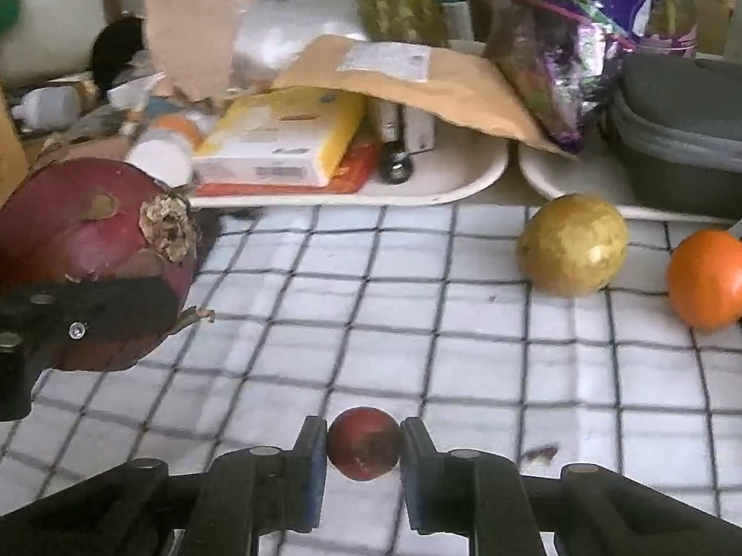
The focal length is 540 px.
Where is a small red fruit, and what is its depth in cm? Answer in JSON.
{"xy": [365, 441], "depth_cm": 12.5}
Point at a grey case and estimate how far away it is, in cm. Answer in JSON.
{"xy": [725, 129], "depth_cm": 24.3}
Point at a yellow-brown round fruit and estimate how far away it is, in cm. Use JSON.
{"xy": [573, 245], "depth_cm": 25.0}
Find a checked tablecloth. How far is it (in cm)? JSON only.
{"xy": [443, 346], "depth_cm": 27.1}
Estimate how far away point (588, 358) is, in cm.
24.9
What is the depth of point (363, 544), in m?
0.205
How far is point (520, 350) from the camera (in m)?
0.261
